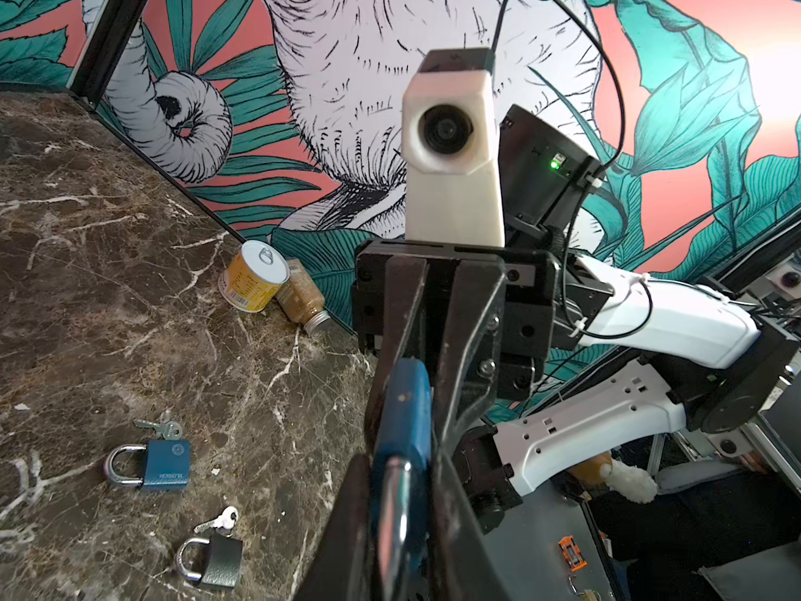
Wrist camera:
(1) Starting from the centre of the picture, which direction leads toward the blue padlock near [168, 454], right or left?
Solution: left
(2) Want the blue padlock near [168, 454] farther from the image centre? Push it from which side, right or left?
Solution: right
(3) After mirroring the image left-to-right, is the dark grey padlock near [219, 577] on the right or left side?
Solution: right
